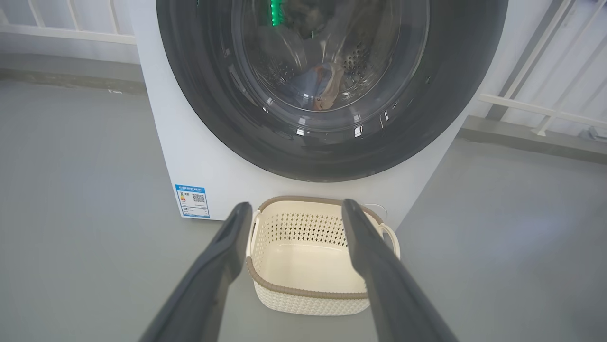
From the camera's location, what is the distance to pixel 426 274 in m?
0.56

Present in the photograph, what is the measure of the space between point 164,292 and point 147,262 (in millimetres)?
86

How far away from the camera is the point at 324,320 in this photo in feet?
1.46

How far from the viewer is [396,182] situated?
514 millimetres

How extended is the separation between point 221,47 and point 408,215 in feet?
2.22

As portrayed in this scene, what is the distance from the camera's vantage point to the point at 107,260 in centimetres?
48.2

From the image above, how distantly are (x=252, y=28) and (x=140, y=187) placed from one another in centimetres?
56.0

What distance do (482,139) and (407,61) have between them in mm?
1315

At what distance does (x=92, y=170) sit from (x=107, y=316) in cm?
46.4

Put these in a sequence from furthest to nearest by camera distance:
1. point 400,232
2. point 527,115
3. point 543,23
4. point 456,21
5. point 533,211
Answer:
point 527,115
point 543,23
point 533,211
point 400,232
point 456,21

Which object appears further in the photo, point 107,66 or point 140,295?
point 107,66

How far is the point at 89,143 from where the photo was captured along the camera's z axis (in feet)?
2.47

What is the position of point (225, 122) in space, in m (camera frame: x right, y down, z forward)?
(-0.131, -0.074, 0.393)

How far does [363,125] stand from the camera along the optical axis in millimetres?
422

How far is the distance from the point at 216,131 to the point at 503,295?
754 mm

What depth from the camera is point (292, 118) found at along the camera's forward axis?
422 millimetres

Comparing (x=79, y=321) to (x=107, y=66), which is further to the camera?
(x=107, y=66)

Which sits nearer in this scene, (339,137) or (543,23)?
(339,137)

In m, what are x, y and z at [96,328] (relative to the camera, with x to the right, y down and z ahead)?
(-0.361, 0.282, 0.383)

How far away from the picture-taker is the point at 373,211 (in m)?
0.57

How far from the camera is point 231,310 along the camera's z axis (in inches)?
17.37

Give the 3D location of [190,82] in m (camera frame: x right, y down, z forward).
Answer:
(-0.170, -0.127, 0.349)

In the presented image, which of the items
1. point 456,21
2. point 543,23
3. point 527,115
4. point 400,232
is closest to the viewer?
point 456,21
